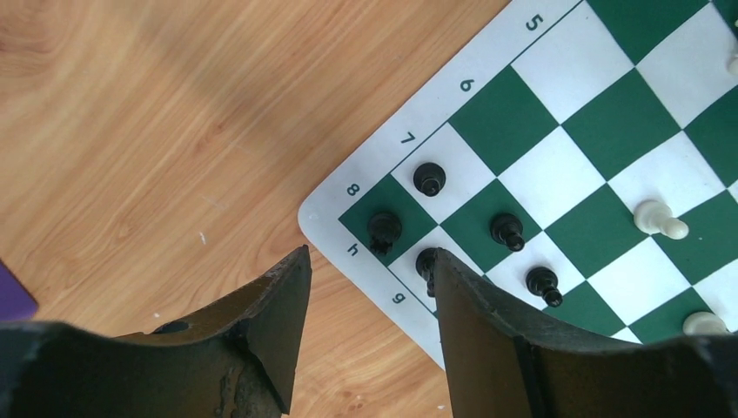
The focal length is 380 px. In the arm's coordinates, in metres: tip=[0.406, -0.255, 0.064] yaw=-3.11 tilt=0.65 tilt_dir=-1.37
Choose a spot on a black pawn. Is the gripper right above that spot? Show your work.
Black pawn: at (541, 280)
Going straight down, the gripper lands at: (382, 226)
Gap right in the image ≈ 0.082 m
Gap up in the image ≈ -0.025 m
Image right, in the arm's axes = (cos(yaw), sin(yaw)) = (cos(-3.11), sin(-3.11)) = (-1.000, -0.032)
Image up, in the arm's axes = (-sin(yaw), cos(yaw)) = (0.032, -1.000)
Move = gap right · image right + gap up · image up = 0.082 · (-1.000, -0.032) + (-0.025) · (0.032, -1.000) = (-0.083, 0.022) m
Goal = tip + move = (0.406, -0.255) + (-0.083, 0.022) = (0.323, -0.233) m
Distance to move = √((-0.083)² + 0.022²) = 0.086 m
Lined up (within 0.02 m)? 0.086 ≥ 0.02, so no
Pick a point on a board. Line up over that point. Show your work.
Board: at (573, 119)
Going straight down, the gripper lands at: (382, 226)
Gap right in the image ≈ 0.088 m
Gap up in the image ≈ 0.055 m
Image right, in the arm's axes = (cos(yaw), sin(yaw)) = (cos(-3.11), sin(-3.11)) = (-1.000, -0.032)
Image up, in the arm's axes = (-sin(yaw), cos(yaw)) = (0.032, -1.000)
Move = gap right · image right + gap up · image up = 0.088 · (-1.000, -0.032) + 0.055 · (0.032, -1.000) = (-0.086, -0.058) m
Goal = tip + move = (0.406, -0.255) + (-0.086, -0.058) = (0.320, -0.313) m
Distance to move = √((-0.086)² + (-0.058)²) = 0.104 m
Lined up before the move (within 0.02 m)? 0.104 ≥ 0.02, so no
